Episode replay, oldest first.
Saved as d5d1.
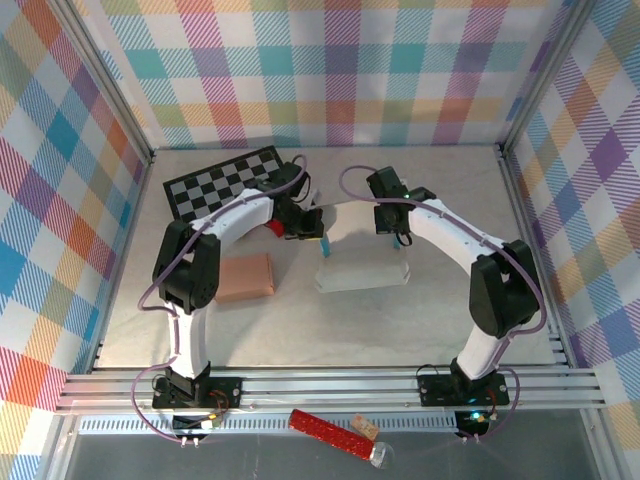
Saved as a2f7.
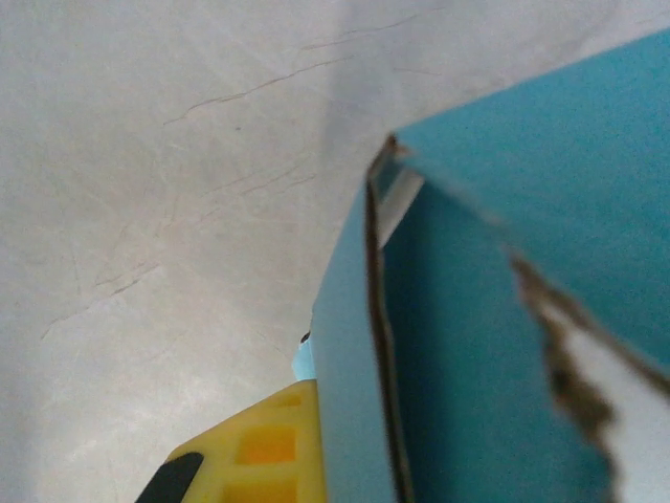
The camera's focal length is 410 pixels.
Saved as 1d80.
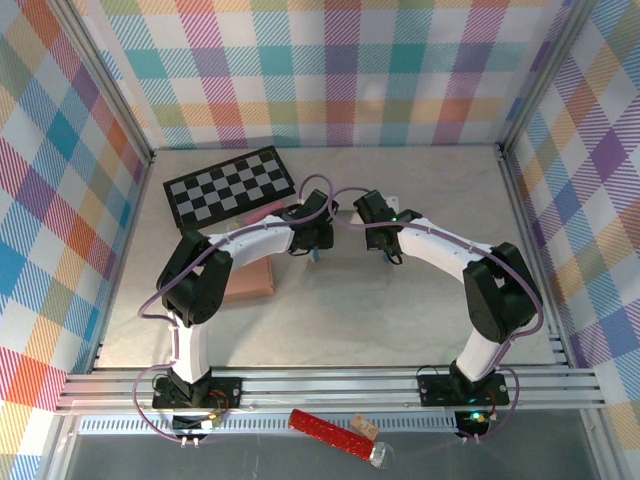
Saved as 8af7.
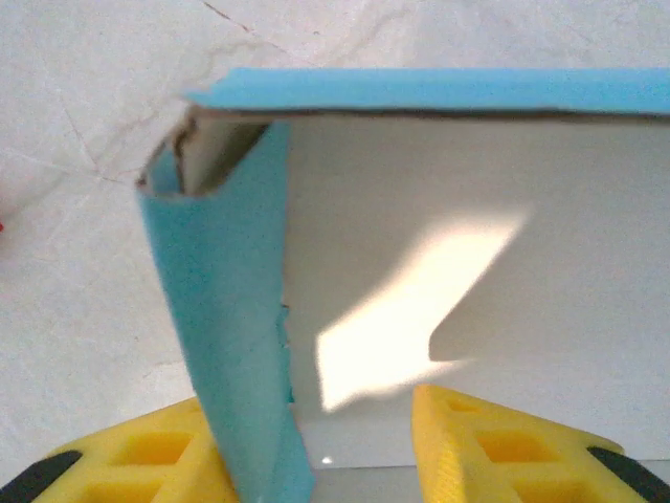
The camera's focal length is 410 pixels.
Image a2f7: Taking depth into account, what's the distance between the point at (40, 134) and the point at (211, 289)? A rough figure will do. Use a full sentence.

From the point at (40, 134) to the point at (211, 289) it is 69 millimeters.

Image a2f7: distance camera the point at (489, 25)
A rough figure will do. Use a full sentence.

The photo places the point at (489, 25) at a depth of 186 millimeters.

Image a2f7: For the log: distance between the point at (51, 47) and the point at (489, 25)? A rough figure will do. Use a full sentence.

In the real scene, the point at (51, 47) and the point at (489, 25) are separated by 173 millimeters, point to point.

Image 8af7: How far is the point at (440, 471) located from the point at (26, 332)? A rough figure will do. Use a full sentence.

The vector from the point at (440, 471) to the point at (26, 332) has a length of 128 millimeters.

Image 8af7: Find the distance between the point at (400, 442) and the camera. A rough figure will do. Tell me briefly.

The point at (400, 442) is at a depth of 143 millimeters.

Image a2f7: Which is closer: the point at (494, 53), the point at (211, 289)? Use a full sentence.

Between the point at (494, 53) and the point at (211, 289), the one that comes first in depth is the point at (211, 289).

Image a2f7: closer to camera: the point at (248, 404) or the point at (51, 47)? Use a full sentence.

Between the point at (248, 404) and the point at (51, 47), the one more in the foreground is the point at (51, 47).

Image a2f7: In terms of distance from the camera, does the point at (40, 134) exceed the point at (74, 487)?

no

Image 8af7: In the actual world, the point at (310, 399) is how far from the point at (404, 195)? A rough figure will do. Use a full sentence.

As the crow flies, the point at (310, 399) to the point at (404, 195) is 75 millimeters.

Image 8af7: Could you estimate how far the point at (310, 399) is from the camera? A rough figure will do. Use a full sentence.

The estimated depth of the point at (310, 399) from the camera is 139 millimeters.

